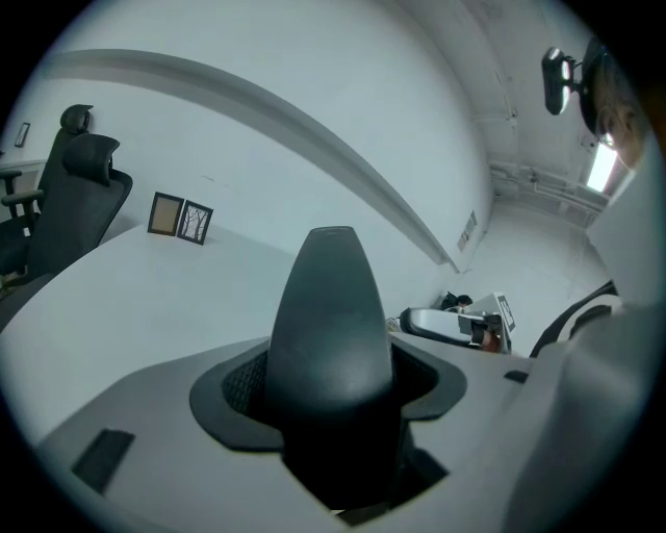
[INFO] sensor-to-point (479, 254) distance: 198cm.
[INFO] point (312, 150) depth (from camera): 74cm.
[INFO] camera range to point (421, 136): 82cm.
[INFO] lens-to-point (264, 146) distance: 64cm.
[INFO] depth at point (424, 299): 212cm.
